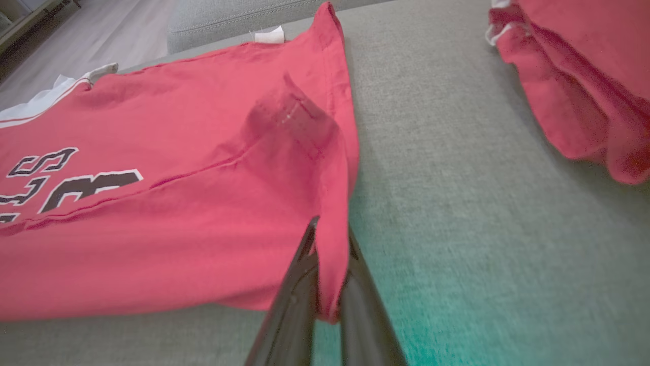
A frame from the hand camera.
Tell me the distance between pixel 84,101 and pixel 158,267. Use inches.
Approximately 8.5 in
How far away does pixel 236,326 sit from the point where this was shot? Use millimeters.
Approximately 109 mm
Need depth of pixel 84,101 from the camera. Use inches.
Approximately 8.7 in
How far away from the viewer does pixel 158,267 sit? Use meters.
Approximately 0.120 m
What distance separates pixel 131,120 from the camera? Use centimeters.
Approximately 19.7 cm
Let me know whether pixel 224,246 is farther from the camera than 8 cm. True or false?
True
